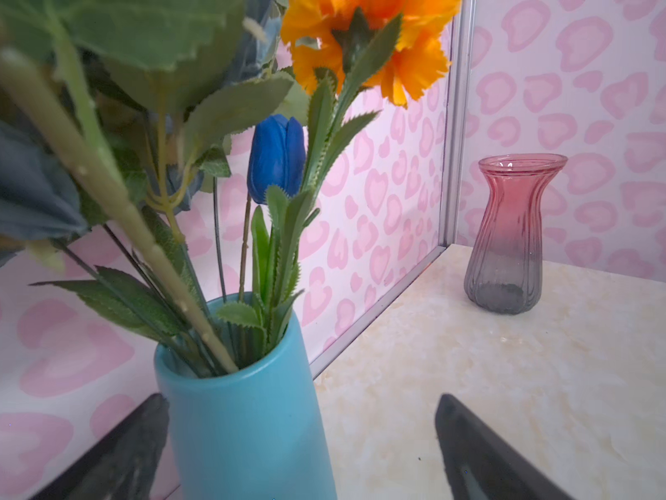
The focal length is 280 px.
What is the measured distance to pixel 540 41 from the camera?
1.841 feet

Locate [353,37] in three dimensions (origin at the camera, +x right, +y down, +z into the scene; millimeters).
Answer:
(8, -85, 121)

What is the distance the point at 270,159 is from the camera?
13.1cm

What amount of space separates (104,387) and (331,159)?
260 millimetres

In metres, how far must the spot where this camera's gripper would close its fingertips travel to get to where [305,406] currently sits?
0.055

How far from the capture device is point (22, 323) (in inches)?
6.61

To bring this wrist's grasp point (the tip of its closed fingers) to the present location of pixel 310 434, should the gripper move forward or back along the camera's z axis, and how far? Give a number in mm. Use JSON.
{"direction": "forward", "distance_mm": 55}

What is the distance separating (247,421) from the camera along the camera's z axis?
0.114m

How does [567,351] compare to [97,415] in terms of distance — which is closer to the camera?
[97,415]

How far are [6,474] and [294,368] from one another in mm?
242

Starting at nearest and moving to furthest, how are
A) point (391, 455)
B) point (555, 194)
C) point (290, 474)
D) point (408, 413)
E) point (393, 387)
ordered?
point (290, 474)
point (391, 455)
point (408, 413)
point (393, 387)
point (555, 194)

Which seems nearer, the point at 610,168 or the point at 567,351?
the point at 567,351

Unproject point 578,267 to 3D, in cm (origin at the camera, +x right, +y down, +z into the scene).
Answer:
(45.8, 3.1, 59.5)

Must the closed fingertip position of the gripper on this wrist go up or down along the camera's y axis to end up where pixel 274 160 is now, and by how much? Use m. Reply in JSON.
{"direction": "up", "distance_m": 0.090}

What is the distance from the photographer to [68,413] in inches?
7.72

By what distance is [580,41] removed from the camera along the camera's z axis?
0.535 meters

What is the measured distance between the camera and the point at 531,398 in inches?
13.74

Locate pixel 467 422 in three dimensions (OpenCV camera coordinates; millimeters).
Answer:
(36, 44, 82)

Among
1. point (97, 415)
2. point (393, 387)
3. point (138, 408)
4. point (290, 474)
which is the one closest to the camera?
point (138, 408)

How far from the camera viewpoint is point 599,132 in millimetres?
563

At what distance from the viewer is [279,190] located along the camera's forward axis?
0.121 metres

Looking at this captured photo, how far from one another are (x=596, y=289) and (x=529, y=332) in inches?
7.19

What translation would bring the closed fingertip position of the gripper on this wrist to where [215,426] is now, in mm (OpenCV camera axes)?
(-36, 17, 17)

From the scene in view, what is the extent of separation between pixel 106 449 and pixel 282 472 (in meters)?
0.092

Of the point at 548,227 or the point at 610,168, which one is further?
the point at 548,227

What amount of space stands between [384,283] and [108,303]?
50.9 cm

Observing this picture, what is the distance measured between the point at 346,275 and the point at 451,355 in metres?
0.180
